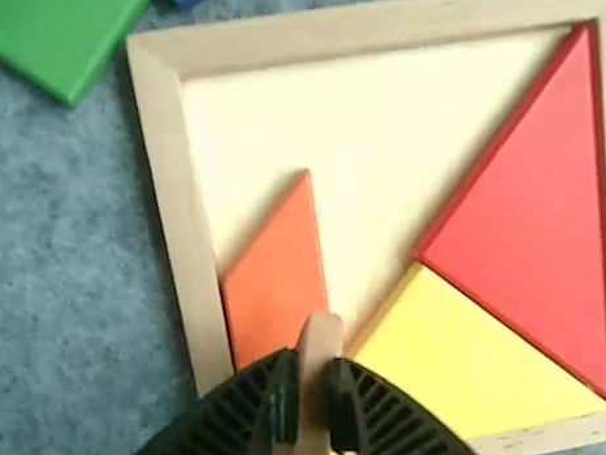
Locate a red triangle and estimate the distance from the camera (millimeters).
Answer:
[531,233], 146 millimeters

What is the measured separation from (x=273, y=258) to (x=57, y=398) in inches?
2.65

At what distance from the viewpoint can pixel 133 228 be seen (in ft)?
0.495

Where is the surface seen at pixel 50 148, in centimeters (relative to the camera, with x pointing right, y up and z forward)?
(-6.0, 1.9, 14.8)

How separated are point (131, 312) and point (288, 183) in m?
0.052

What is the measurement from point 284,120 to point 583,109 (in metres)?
0.075

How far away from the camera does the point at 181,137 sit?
14.1cm

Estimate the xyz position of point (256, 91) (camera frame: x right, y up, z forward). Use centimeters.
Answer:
(-1.1, 3.3, 14.5)

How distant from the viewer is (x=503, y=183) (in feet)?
0.474

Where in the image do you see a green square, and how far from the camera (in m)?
(44, 5), 0.136 m

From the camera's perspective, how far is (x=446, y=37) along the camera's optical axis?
14.0cm

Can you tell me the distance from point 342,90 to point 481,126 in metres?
0.037

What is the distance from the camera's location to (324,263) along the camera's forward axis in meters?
0.152

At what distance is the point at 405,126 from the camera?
0.488 ft

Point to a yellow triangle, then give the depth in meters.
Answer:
(464,363), 0.150 meters

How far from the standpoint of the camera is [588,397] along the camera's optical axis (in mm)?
153

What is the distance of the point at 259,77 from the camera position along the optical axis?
0.144 m
